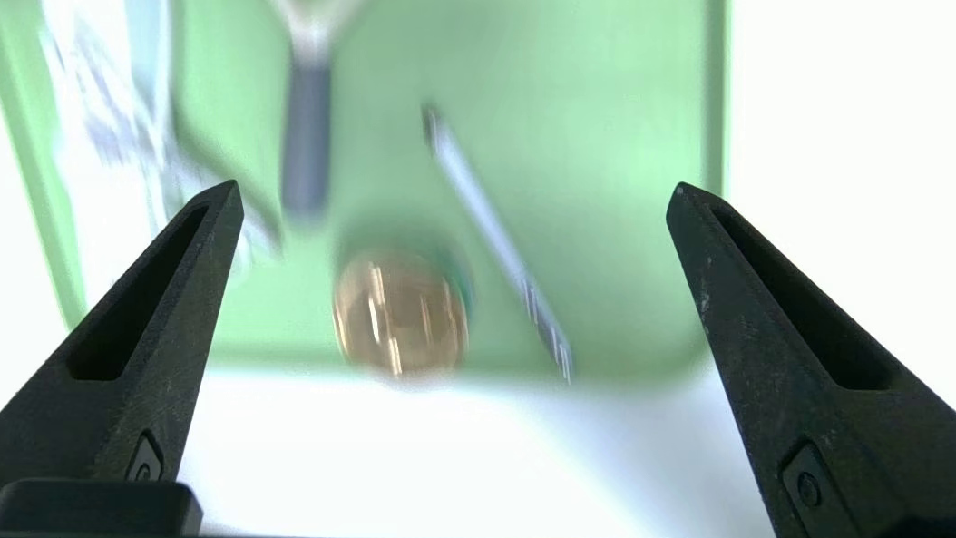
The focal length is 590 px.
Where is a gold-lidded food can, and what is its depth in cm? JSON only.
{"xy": [399, 305], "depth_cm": 27.7}
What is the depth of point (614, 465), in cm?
30.7
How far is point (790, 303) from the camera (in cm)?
8.8
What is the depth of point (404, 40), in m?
0.276
